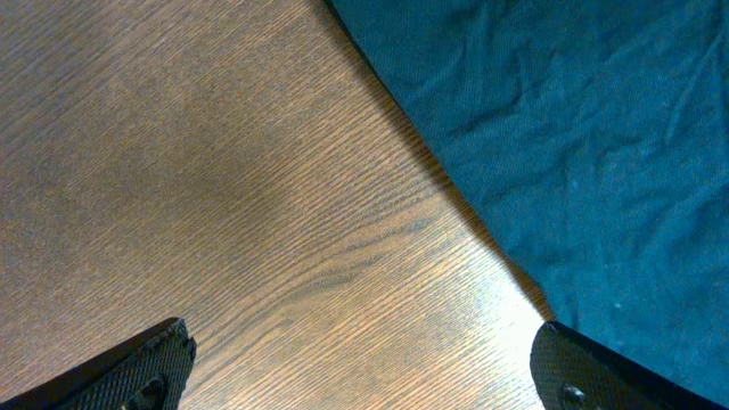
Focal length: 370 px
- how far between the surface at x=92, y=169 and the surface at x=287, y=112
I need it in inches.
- roughly 4.6 in
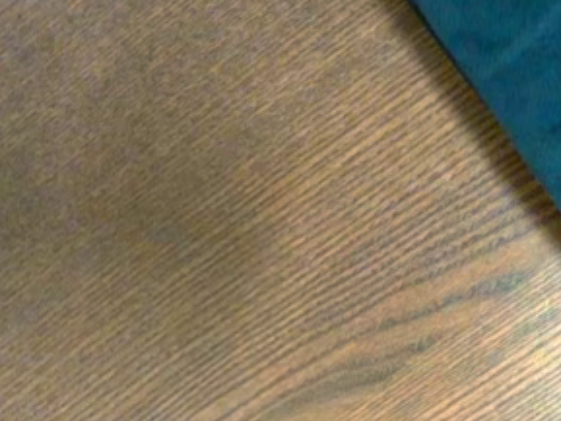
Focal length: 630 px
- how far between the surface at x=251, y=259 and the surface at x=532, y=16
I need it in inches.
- roughly 4.6 in
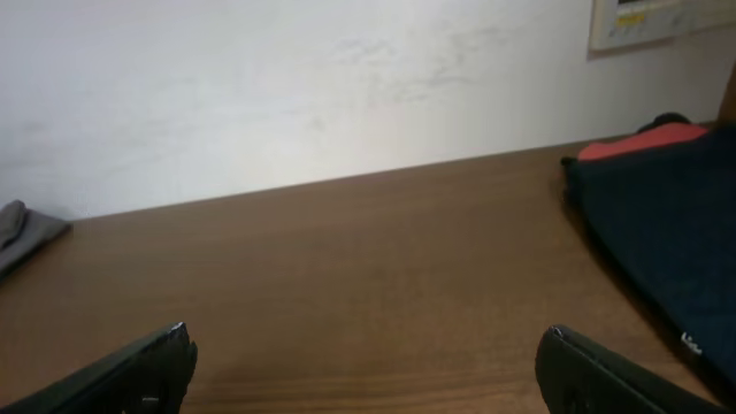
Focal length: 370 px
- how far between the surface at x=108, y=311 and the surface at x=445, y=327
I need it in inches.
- roughly 15.0 in
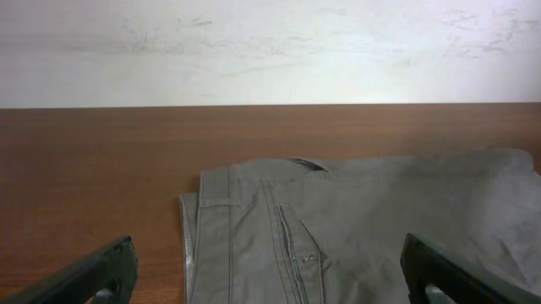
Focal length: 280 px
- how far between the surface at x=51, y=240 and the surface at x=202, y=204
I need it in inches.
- roughly 6.5 in
